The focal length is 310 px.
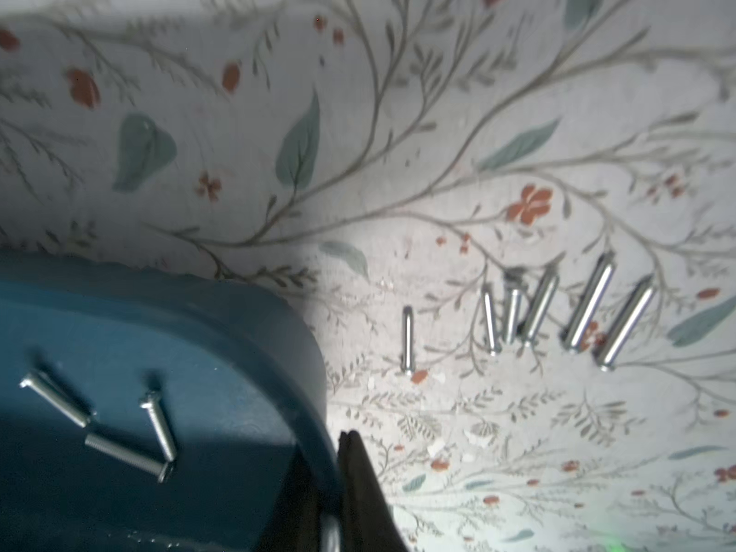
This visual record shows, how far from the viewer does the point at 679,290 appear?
15.3 centimetres

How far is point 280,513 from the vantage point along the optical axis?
5.9 cm

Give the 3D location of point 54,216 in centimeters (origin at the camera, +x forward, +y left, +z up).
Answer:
(11.5, 13.1, 2.3)

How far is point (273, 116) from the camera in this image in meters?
0.106

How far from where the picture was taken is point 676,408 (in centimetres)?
19.2

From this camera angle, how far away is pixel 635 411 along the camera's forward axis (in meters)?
0.192

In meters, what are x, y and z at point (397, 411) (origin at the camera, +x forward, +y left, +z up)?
(0.185, -0.016, -0.073)

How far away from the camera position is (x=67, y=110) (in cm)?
9.9

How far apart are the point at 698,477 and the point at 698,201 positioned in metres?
0.194

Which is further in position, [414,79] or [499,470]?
[499,470]

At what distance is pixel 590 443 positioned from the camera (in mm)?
206

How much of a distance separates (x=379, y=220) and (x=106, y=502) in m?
0.212

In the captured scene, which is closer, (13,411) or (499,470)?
(13,411)

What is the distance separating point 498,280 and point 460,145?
59 mm

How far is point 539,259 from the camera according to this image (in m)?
0.141

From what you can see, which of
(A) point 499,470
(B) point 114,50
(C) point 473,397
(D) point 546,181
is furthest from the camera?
(A) point 499,470

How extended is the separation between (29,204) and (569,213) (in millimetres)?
219

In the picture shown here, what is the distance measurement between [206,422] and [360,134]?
137 millimetres

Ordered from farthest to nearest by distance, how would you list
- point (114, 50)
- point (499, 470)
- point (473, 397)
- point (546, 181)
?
point (499, 470), point (473, 397), point (546, 181), point (114, 50)

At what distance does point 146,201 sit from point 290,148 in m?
0.062

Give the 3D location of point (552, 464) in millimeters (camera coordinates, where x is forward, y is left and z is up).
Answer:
(216, -117, -113)

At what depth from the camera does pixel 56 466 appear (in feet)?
0.508

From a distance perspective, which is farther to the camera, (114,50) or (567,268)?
(567,268)
